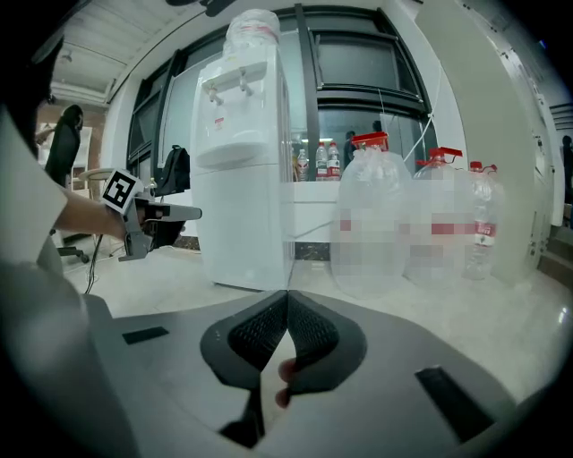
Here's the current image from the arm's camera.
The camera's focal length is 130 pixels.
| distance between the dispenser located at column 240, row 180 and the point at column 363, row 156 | 0.358m. |
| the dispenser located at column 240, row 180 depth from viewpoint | 0.345m. |
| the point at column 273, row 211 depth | 0.349m. |
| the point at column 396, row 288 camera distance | 0.377m. |
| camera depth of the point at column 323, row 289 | 0.434m. |
